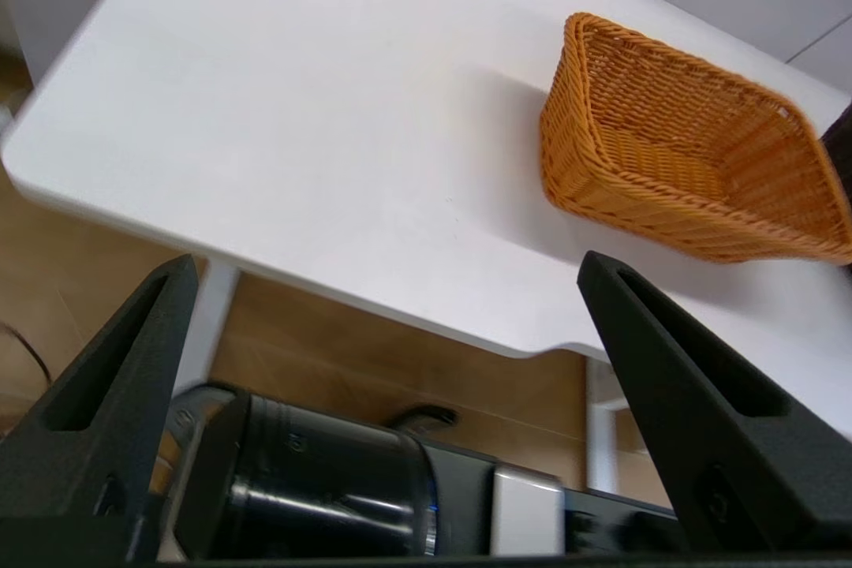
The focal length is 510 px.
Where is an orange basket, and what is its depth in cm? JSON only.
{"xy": [685, 158], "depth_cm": 54.2}
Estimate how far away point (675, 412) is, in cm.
8.6
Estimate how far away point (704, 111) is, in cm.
50.9
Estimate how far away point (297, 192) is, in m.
0.382
